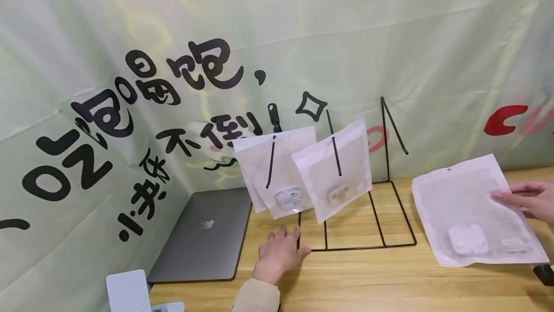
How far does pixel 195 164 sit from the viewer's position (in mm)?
709

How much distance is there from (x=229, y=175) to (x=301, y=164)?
36.2 cm

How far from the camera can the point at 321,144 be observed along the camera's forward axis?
0.434 metres

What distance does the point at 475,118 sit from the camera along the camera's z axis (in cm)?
49.9

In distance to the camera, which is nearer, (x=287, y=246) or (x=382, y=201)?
(x=287, y=246)

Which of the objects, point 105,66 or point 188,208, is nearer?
point 105,66

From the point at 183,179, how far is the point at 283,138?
1.385 ft

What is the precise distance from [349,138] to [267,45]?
0.242m

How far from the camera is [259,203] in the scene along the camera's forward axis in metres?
0.590

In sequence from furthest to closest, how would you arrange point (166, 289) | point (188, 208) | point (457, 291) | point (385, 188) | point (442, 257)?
point (188, 208), point (385, 188), point (166, 289), point (442, 257), point (457, 291)

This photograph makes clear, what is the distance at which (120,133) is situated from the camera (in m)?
0.523

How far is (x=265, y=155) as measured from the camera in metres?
0.490

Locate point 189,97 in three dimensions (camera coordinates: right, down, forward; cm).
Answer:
(-19.0, -14.2, 55.8)

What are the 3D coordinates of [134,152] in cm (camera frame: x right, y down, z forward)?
(-31.2, -0.8, 56.6)

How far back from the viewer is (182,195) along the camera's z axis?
0.749m

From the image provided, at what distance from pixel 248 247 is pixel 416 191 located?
422mm

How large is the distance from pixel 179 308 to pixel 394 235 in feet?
1.587

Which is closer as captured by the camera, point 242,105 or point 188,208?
point 242,105

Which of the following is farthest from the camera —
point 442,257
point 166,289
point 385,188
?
point 385,188

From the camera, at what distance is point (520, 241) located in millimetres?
393

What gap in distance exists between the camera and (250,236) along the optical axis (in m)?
0.634

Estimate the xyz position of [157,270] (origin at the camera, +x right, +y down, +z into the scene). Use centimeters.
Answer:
(-27.8, 29.6, 59.1)

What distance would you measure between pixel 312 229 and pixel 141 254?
0.385 meters
